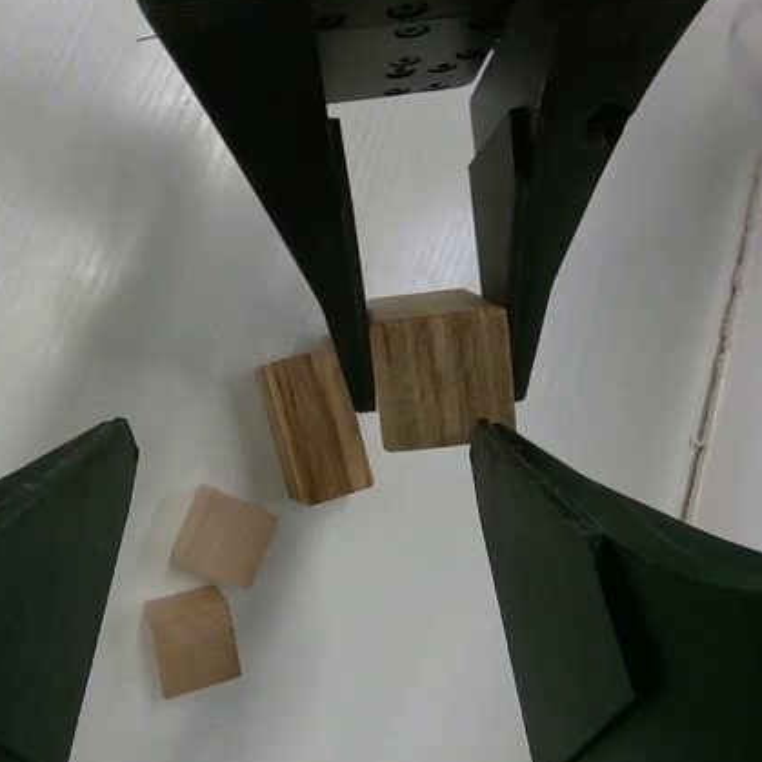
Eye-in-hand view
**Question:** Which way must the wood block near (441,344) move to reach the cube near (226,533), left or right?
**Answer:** Left

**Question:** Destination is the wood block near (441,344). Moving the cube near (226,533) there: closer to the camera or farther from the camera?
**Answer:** Closer

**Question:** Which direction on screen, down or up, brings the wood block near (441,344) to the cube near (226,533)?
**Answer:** Down

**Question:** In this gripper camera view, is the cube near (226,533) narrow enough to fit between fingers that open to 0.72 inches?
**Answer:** No

